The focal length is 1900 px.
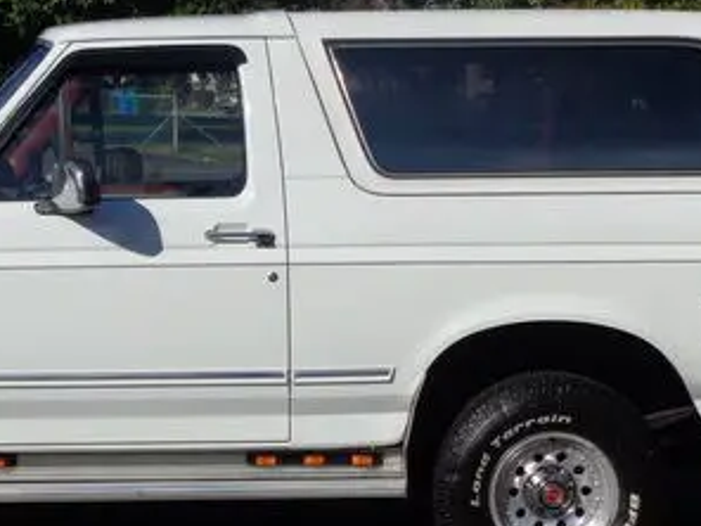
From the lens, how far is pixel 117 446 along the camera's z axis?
6.59 metres

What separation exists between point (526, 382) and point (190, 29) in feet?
5.69

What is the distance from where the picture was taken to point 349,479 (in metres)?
6.71

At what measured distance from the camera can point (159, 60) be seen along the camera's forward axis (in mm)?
6762

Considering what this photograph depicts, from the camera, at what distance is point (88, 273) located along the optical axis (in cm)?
649

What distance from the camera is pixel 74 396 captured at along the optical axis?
257 inches

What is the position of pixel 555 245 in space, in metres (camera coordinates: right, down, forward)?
(0.70, -0.06, 6.61)

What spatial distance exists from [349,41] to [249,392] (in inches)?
51.3

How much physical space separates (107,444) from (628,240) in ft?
6.36

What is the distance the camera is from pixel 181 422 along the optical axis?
659 cm

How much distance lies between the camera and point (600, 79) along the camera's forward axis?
692cm

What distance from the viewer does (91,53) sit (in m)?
6.72

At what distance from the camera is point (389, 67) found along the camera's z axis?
683 centimetres

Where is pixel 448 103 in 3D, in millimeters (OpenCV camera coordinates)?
(348, -569, 6824)

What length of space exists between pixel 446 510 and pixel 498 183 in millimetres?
1157

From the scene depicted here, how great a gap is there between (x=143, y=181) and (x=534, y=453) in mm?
1674

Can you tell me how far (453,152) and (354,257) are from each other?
1.83 ft

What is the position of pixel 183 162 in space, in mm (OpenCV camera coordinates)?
(-591, -357, 6723)
